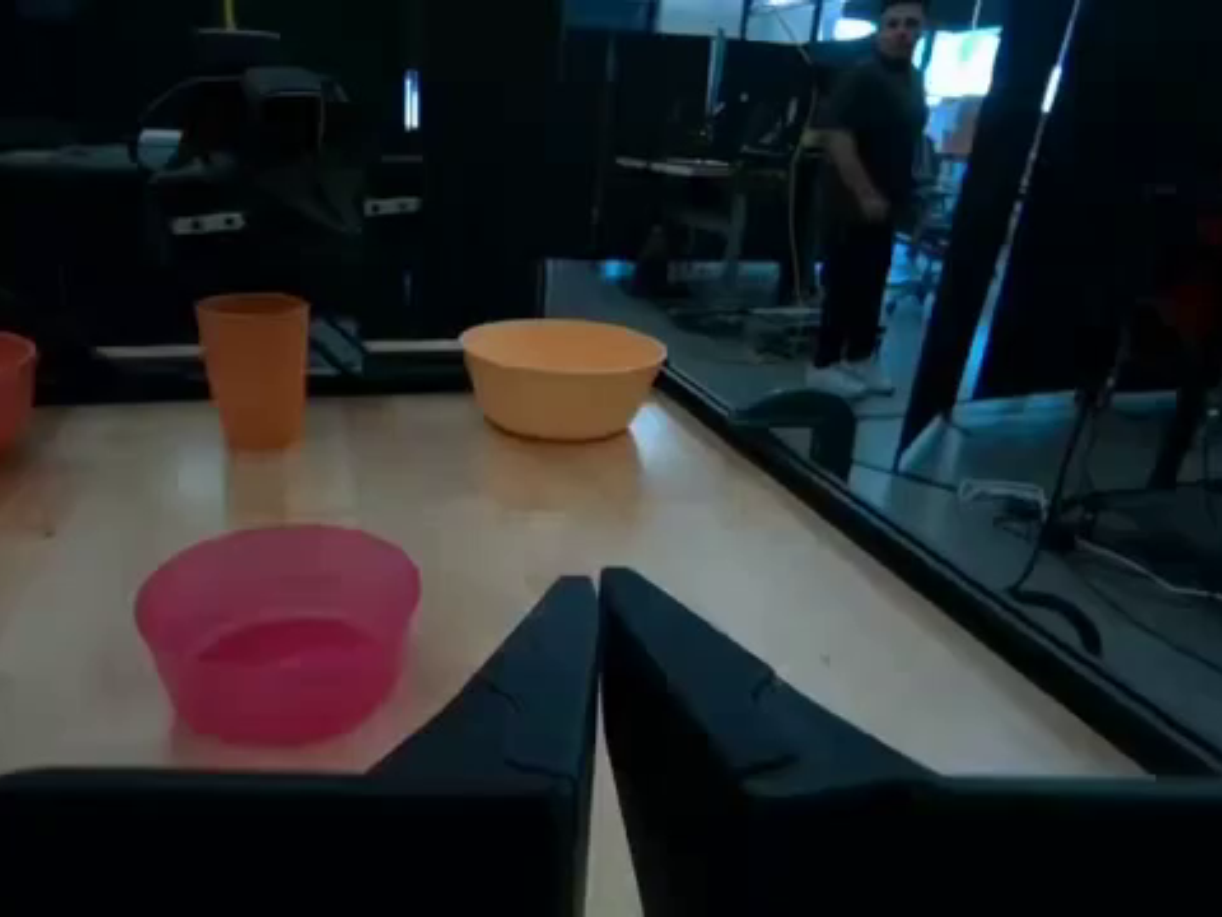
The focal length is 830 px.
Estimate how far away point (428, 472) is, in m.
0.595
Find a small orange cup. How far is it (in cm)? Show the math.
Location: (253, 370)
Endpoints: (253, 294), (253, 452)
Span in the image = 452 - 294 = 158 px
Actual span ≈ 11.8 cm
Depth = focal length * actual span / span in the image = 830 * 11.8 / 158 = 62.0 cm
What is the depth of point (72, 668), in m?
0.369
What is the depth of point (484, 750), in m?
0.061
